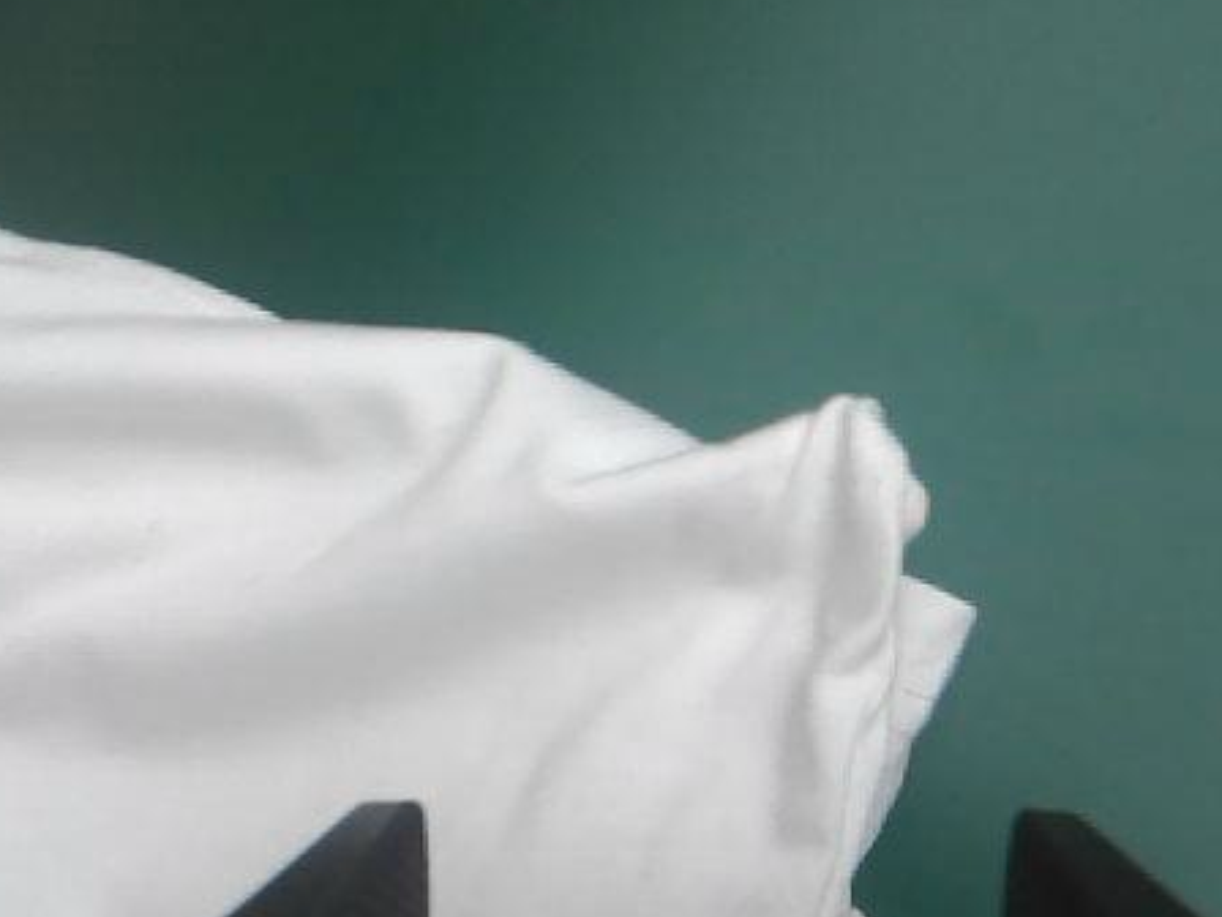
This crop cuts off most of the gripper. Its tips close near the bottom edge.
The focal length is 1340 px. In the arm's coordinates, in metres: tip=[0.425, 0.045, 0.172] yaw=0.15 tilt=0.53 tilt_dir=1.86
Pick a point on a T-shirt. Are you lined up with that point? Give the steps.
T-shirt: at (241, 555)
Spot straight below the gripper: (744, 854)
Gap right in the image: about -0.084 m
Gap up in the image: about 0.044 m
Image right, in the arm's axes = (cos(yaw), sin(yaw)) = (cos(0.15), sin(0.15)) = (0.989, 0.149)
Image up, in the arm's axes = (-sin(yaw), cos(yaw)) = (-0.149, 0.989)
Move = gap right * image right + gap up * image up = -0.084 * (0.989, 0.149) + 0.044 * (-0.149, 0.989) = (-0.090, 0.031) m
New position = tip + move = (0.425, 0.045) + (-0.090, 0.031) = (0.335, 0.076) m
Distance to move = sqrt((-0.090)^2 + 0.031^2) = 0.095 m
Lined up (within 0.02 m)? 0.095 >= 0.02, so no
